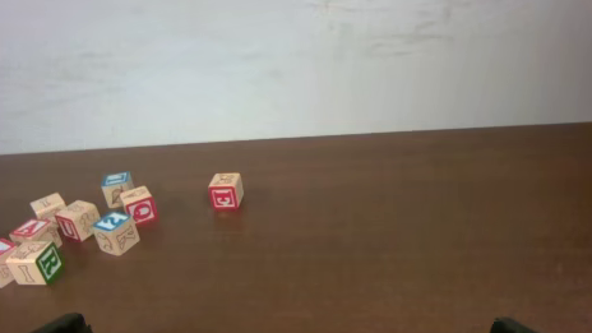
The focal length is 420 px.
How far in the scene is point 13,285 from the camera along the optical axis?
37.5 centimetres

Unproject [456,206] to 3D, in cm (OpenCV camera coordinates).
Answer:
(16.7, 4.1, 43.3)

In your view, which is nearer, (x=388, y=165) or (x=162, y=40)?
(x=388, y=165)

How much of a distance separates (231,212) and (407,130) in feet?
1.020

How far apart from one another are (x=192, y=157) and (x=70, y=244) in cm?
21.7

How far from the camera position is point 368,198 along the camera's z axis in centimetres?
46.0

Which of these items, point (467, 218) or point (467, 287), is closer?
point (467, 287)

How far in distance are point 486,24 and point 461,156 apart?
0.179 meters

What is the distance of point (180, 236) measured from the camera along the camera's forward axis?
423 mm

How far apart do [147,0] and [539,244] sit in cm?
54.1

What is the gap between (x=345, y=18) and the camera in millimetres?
559

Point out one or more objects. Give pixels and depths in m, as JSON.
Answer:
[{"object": "blue-topped block", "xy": [116, 232], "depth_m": 0.399}]

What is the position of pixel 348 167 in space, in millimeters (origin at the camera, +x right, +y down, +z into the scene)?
(67, 2, 531)

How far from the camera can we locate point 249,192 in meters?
0.497

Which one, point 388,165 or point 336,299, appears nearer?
point 336,299

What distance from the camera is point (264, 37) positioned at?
0.574 meters

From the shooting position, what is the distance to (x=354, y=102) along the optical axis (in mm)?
613

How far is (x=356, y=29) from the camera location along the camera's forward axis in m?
0.565
